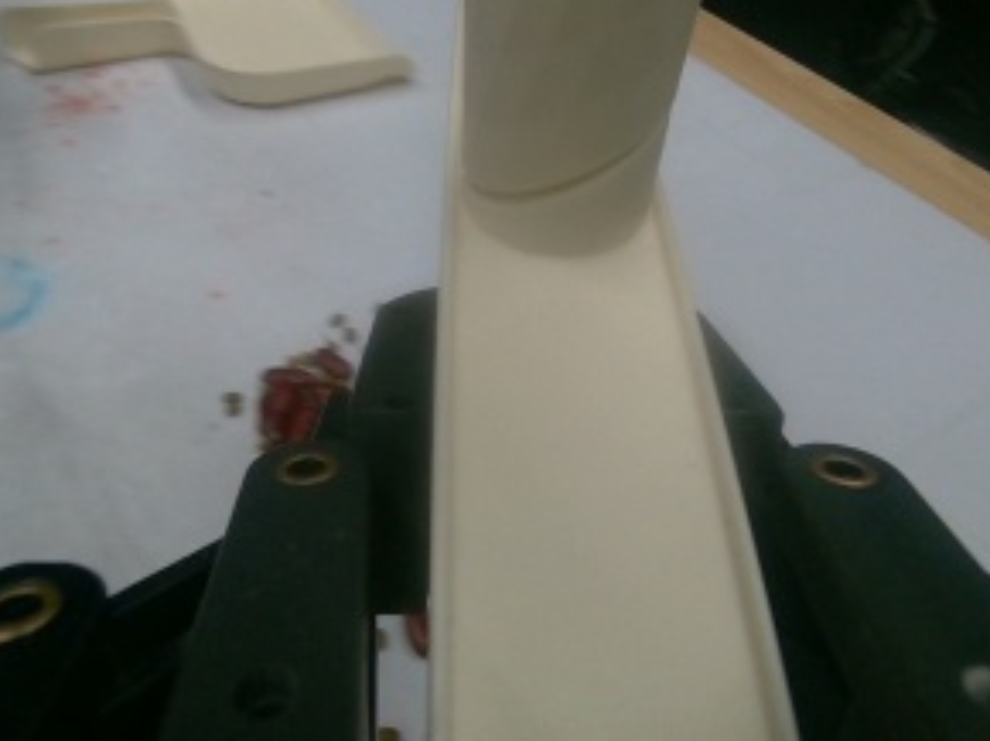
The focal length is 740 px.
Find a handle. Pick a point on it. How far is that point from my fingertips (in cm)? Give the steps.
Where the fingertips would meet: pixel (532, 374), depth: about 11.2 cm
Handle: pixel (59, 35), depth: about 35.9 cm
Forward = object depth - fingertip depth = 35.9 - 11.2 = 24.7 cm
Right of the fingertips: about -21.0 cm
Down from the fingertips: about -15.0 cm
Distance = sqrt(forward^2 + right^2 + down^2) = sqrt(24.7^2 + (-21.0)^2 + (-15.0)^2) = 35.7 cm
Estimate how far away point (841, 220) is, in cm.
33.9
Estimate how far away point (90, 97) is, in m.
0.354
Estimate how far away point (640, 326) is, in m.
0.086
